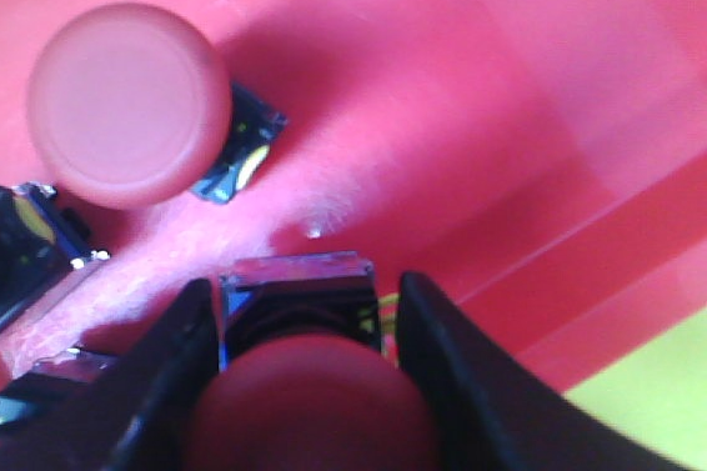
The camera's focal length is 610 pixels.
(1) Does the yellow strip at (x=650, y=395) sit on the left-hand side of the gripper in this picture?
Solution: nope
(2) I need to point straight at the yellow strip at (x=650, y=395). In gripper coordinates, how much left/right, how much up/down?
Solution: right by 9.7 cm, then down by 5.6 cm
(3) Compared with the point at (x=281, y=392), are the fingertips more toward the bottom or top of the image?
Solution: top
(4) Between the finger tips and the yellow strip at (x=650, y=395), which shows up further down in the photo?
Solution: the yellow strip at (x=650, y=395)
